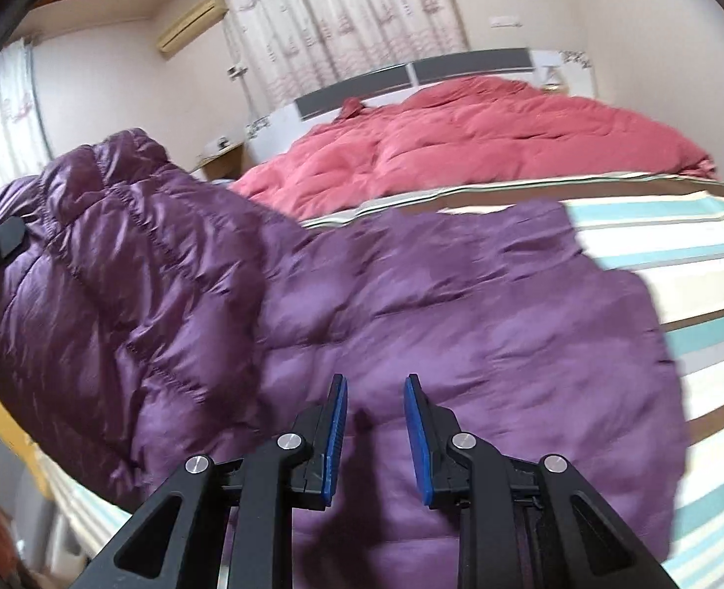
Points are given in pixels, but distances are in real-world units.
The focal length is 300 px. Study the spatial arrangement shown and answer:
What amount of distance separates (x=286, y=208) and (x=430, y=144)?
0.375m

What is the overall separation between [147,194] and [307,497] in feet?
0.625

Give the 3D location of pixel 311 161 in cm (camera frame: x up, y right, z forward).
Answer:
(37.8, -14.6, 80.6)

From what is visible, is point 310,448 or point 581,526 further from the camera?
point 310,448

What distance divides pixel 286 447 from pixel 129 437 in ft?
0.307

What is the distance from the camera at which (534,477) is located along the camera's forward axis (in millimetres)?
60

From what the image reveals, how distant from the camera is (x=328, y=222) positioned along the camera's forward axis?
0.448m

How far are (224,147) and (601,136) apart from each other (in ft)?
9.043

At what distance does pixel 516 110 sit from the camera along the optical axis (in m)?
0.768

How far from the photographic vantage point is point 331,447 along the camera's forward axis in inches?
2.96

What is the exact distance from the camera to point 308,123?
81.79 inches

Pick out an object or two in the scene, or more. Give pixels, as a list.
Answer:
- striped bed sheet (710, 286)

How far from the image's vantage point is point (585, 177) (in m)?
0.327

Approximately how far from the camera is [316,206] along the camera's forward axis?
601mm

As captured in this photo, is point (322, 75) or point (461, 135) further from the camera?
point (322, 75)

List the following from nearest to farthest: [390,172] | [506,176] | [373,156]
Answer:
[506,176]
[390,172]
[373,156]

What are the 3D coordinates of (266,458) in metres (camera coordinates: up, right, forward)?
(-0.041, -0.025, 0.066)

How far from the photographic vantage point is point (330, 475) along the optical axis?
0.066 meters
